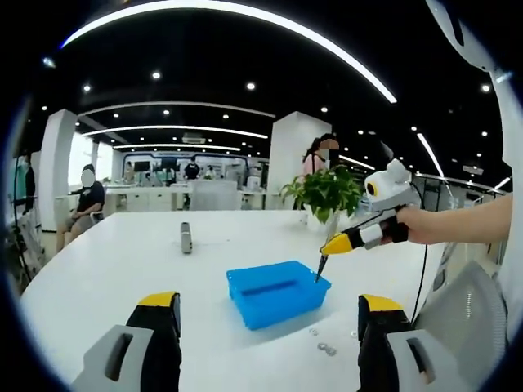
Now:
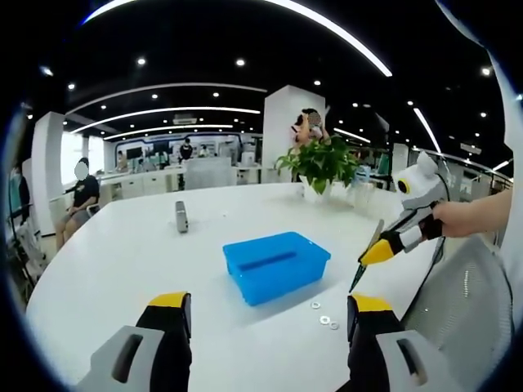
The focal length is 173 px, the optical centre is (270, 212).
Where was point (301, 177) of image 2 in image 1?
[305, 205]
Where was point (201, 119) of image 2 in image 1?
[210, 140]
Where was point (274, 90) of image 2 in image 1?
[282, 115]
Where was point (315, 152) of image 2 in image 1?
[320, 181]
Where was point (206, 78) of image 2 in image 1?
[216, 99]
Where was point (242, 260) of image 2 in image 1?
[244, 285]
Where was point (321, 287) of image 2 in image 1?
[320, 316]
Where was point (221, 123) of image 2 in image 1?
[229, 146]
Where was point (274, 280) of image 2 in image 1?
[276, 307]
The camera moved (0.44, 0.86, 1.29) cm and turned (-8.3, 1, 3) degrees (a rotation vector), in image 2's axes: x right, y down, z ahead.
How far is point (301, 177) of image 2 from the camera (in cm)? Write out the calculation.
Match in image 1: (305, 205)
Lens distortion: small
With the camera's turn undone = (305, 205) rotated by (8.3, -1, -3) degrees = (301, 178)
Parallax in y = 178 − 177 = 1 px, too small to triangulate
Depth by eye ≈ 81.3 cm
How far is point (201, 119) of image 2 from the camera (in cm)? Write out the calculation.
Match in image 1: (210, 140)
Lens distortion: too large to triangulate
Depth by eye ≈ 414.7 cm
